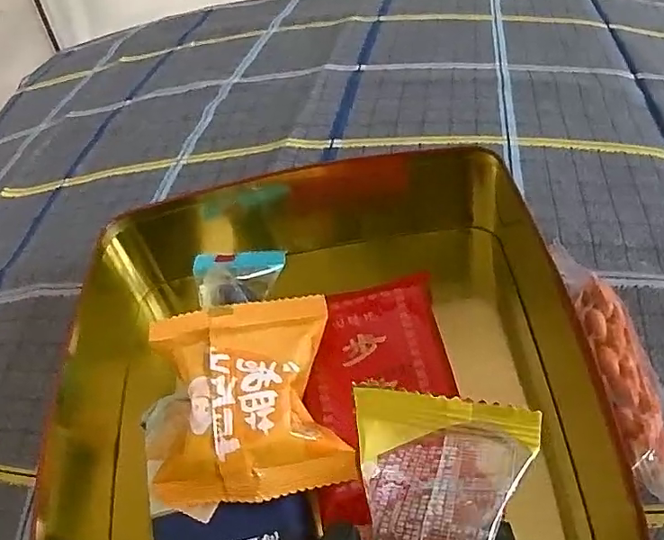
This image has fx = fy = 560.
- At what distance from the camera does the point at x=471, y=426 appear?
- About 10.9 centimeters from the camera.
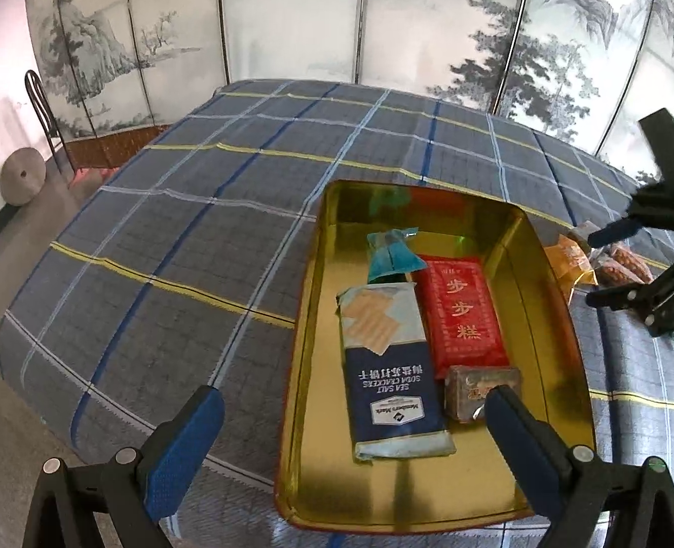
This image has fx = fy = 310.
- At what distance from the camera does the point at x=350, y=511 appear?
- About 13.9 centimeters from the camera.
